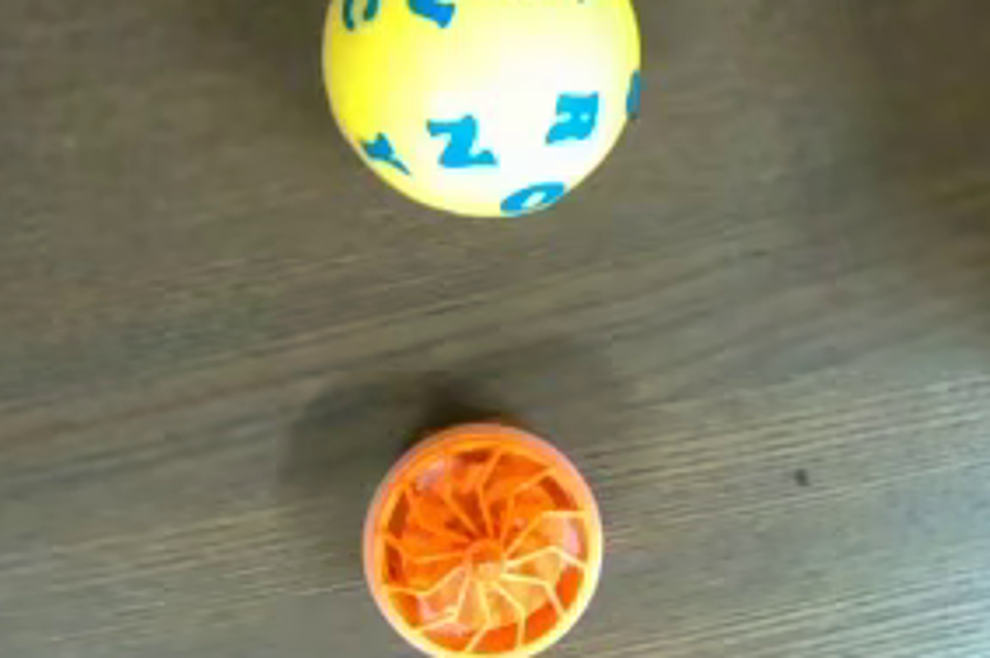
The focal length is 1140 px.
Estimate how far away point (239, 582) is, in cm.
26.7
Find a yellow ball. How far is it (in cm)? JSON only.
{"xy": [481, 36], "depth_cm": 21.0}
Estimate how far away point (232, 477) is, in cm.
26.8
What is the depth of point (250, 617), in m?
0.27
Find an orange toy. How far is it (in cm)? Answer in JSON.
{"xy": [481, 544], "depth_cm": 24.0}
